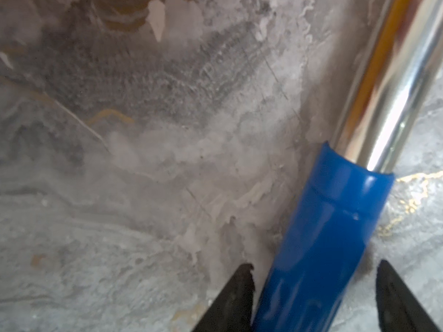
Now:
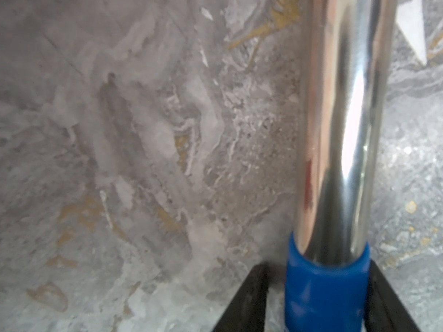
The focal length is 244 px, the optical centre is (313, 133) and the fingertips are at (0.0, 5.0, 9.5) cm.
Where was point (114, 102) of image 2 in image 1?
[231, 236]
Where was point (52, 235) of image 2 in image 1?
out of view
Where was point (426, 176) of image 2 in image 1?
out of view
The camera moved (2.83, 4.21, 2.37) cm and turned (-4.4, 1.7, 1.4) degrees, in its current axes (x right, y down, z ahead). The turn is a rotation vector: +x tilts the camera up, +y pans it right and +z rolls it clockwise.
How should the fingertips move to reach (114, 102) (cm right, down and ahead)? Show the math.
Match in image 1: (231, 236)
Lens distortion: small, but non-square pixels can throw off triangulation
Depth ≈ 7.8 cm
Right of the camera = (x - centre x) · depth / focal length = (114 - 313) · 7.8 / 244 = -6.4 cm
Down from the camera = (y - centre y) · depth / focal length = (102 - 133) · 7.8 / 244 = -1.0 cm
From the fingertips = (right, down, depth) - fingertips = (-6.4, -1.0, 7.8) - (0.0, 5.0, 9.5) = (-6.4, -6.0, -1.7) cm
Between the fingers? no
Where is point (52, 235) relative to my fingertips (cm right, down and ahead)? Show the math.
Match in image 1: out of view, so can't triangulate
Depth ≈ 9.1 cm
Right of the camera ≈ -9.8 cm
Down from the camera ≈ 3.6 cm
From the fingertips = (right, down, depth) - fingertips = (-9.8, 3.6, 9.1) - (0.0, 5.0, 9.5) = (-9.8, -1.4, -0.4) cm
Between the fingers? no
